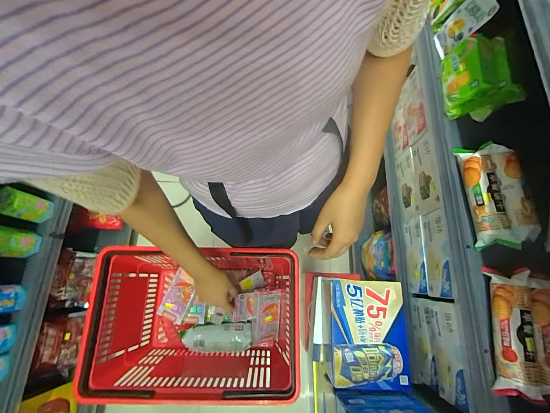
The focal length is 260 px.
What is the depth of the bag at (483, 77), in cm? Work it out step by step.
Edges: (480, 34), (480, 121)
Actual span: about 21.3 cm
Span in pixels = 121 - 34 = 87 px
Depth = focal length * actual span / span in pixels = 260 * 21.3 / 87 = 63.7 cm
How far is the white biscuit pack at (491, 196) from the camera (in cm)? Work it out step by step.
Edges: (488, 142), (513, 247)
Actual span: about 24.1 cm
Span in pixels = sqrt((513 - 488)^2 + (247 - 142)^2) = 108 px
Depth = focal length * actual span / span in pixels = 260 * 24.1 / 108 = 58.0 cm
